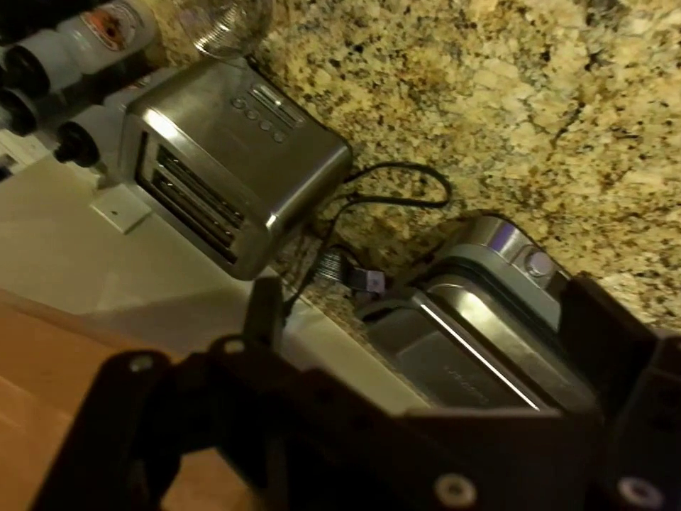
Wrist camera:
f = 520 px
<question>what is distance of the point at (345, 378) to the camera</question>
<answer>85.1 cm</answer>
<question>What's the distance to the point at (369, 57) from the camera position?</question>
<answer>65.4 cm</answer>
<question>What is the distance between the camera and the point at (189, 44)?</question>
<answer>79.7 cm</answer>
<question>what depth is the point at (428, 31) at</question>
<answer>59.5 cm</answer>
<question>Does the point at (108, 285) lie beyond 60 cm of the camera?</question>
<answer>yes</answer>
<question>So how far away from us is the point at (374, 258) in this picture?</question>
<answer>88.8 cm</answer>
